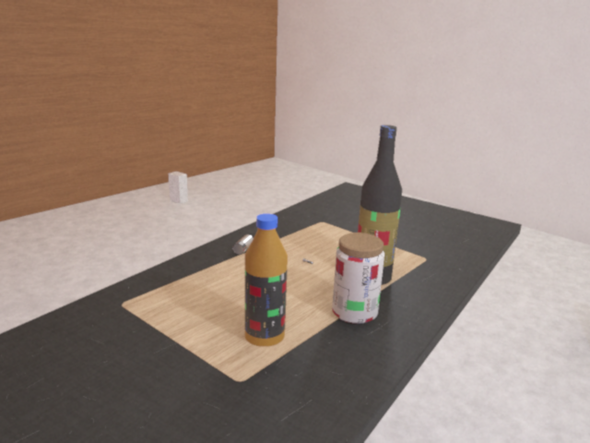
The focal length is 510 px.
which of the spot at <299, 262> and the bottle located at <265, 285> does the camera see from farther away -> spot at <299, 262>
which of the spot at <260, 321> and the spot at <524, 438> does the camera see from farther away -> spot at <524, 438>
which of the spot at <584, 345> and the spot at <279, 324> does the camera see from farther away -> spot at <584, 345>
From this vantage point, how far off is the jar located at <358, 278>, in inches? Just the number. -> 31.8
